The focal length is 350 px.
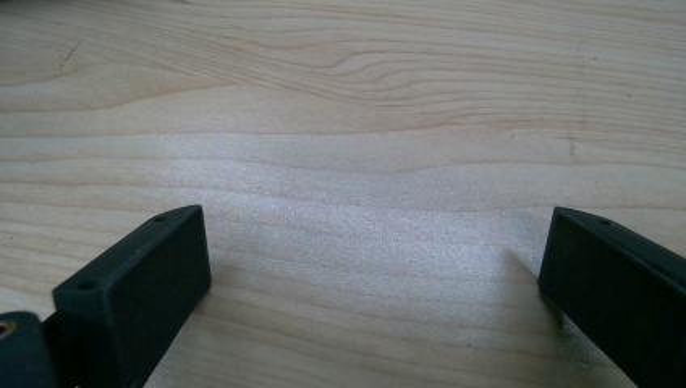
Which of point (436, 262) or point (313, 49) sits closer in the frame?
point (436, 262)

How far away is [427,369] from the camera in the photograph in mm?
64

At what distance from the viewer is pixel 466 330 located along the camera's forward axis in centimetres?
6.7

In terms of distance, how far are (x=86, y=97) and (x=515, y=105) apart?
0.112 meters

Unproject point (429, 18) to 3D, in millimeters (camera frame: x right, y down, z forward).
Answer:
(26, -53, 105)

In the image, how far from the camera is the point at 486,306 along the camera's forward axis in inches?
2.72

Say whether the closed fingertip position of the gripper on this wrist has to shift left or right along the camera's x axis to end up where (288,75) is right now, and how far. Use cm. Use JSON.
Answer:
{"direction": "left", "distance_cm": 2.3}

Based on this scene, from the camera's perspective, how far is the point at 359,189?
8.0cm

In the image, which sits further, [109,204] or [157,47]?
[157,47]

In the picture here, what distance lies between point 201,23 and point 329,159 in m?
0.062

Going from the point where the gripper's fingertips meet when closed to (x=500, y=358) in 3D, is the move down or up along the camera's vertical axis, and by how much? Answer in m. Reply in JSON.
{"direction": "down", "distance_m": 0.024}

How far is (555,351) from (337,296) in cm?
4.2

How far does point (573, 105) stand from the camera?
9.0 cm

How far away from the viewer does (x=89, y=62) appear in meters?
0.097

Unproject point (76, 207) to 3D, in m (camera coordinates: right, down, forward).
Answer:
(-0.059, 0.003, 0.078)

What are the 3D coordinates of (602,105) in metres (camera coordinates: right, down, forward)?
(0.067, -0.023, 0.090)

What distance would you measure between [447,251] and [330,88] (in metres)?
0.051

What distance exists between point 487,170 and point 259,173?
0.175 feet

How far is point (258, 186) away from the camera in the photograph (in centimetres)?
8.0

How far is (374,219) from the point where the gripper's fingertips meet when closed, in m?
0.035

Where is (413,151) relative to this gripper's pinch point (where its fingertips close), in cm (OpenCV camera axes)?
(0.8, -1.7, -2.8)

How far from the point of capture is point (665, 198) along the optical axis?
3.12 inches

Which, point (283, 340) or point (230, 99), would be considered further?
point (230, 99)

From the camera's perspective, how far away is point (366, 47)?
100mm

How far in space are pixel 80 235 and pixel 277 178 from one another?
0.044 meters
